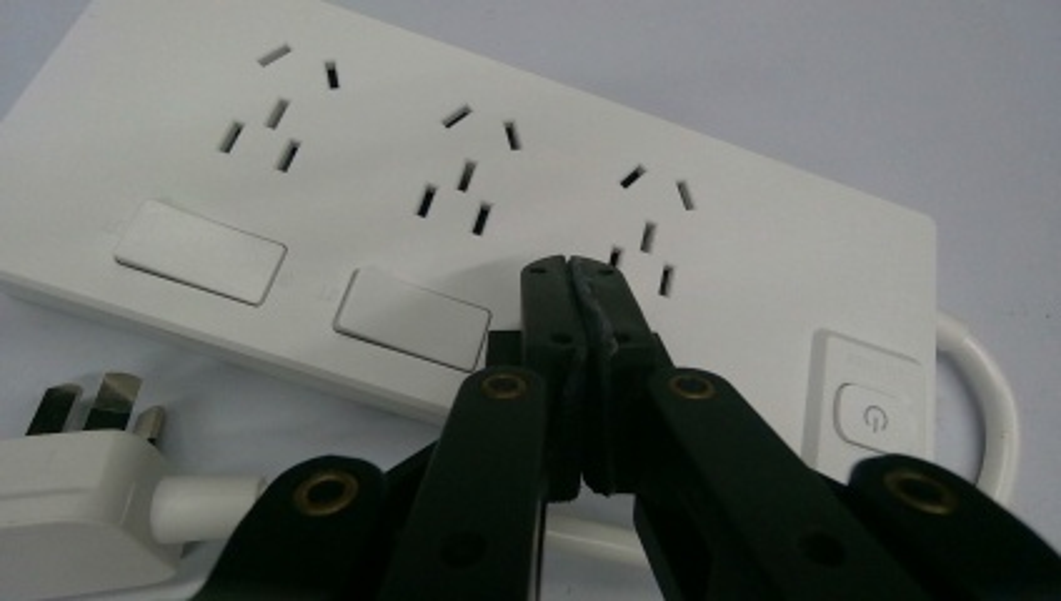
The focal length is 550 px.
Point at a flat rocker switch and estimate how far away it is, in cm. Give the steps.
Pixel: (411, 319)
Edge pixels: (403, 351), (423, 289)
Size in the image = sqrt((423 - 403)^2 + (351 - 289)^2) = 65 px
Actual size ≈ 1.3 cm
Distance from the camera = focal length * actual size / size in the image = 550 * 1.3 / 65 = 11.0 cm
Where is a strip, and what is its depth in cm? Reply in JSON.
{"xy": [376, 113], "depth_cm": 12.5}
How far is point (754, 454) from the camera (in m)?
0.06
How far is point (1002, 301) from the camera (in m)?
0.17
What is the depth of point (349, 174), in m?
0.12
